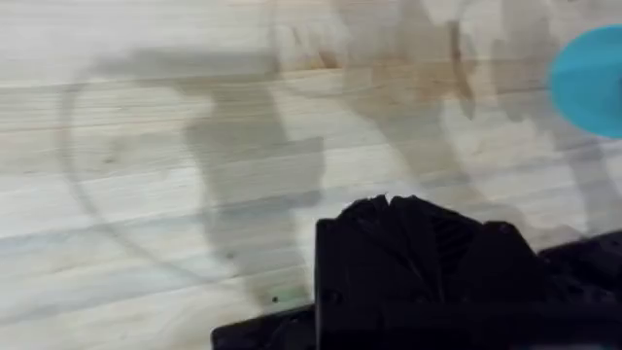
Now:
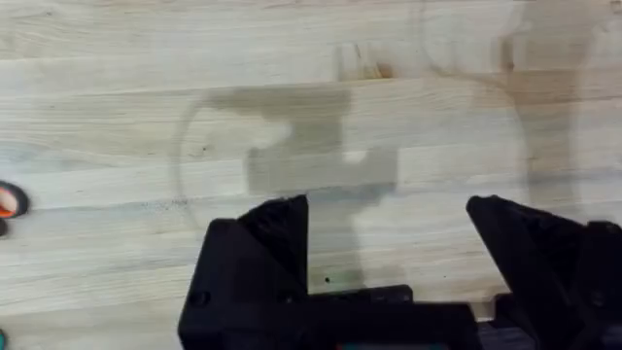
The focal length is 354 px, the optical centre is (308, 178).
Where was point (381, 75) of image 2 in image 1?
[324, 64]
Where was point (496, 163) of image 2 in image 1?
[443, 158]
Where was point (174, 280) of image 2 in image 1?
[82, 327]
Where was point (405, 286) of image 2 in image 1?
hidden
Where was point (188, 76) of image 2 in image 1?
[76, 67]
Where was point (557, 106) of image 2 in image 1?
[499, 96]
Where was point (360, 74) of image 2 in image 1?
[300, 63]
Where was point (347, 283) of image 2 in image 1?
[296, 299]
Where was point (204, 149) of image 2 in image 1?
[109, 161]
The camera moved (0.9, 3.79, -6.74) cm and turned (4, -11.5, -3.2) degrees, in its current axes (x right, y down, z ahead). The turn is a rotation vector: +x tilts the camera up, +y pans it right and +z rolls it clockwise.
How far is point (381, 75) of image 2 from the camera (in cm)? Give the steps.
Same point in image 1: (324, 64)
Lens distortion: small
Corrected for the turn = (324, 64) rotated by (-4, 11.5, 3.2) degrees = (402, 91)
Disparity in x = 402 − 381 = 21 px
Pixels from centre = 402 − 308 = 94 px
Depth = (focal length × move right − pixels from centre × move ahead) / disparity = (354 × 0.9 − 94 × (-6.74)) / 21 = (318.6 − (-633.56)) / 21 = 952.16 / 21 = 45.3 cm
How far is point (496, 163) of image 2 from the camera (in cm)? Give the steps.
Same point in image 1: (443, 158)
Lens distortion: small
Corrected for the turn = (443, 158) rotated by (-4, 11.5, 3.2) degrees = (533, 192)
Disparity in x = 533 − 496 = 37 px
Pixels from centre = 533 − 308 = 225 px
Depth = (focal length × move right − pixels from centre × move ahead) / disparity = (354 × 0.9 − 225 × (-6.74)) / 37 = (318.6 − (-1516.5)) / 37 = 1835.1 / 37 = 49.6 cm
